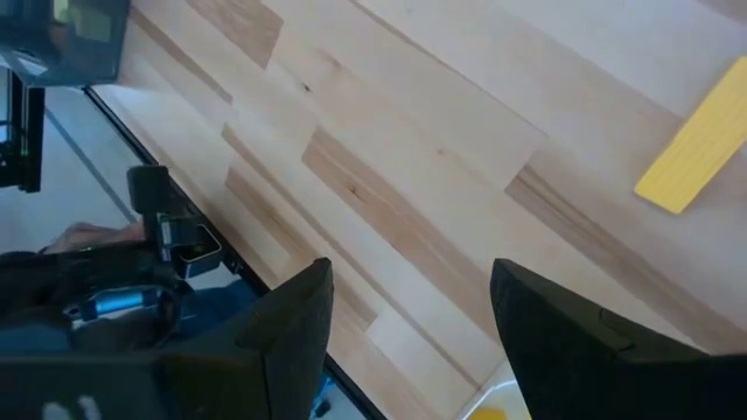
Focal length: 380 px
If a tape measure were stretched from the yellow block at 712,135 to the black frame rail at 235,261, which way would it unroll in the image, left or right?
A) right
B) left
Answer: B
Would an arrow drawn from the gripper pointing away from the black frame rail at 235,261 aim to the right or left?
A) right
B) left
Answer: A
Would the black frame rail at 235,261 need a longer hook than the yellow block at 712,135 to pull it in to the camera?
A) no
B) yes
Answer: B
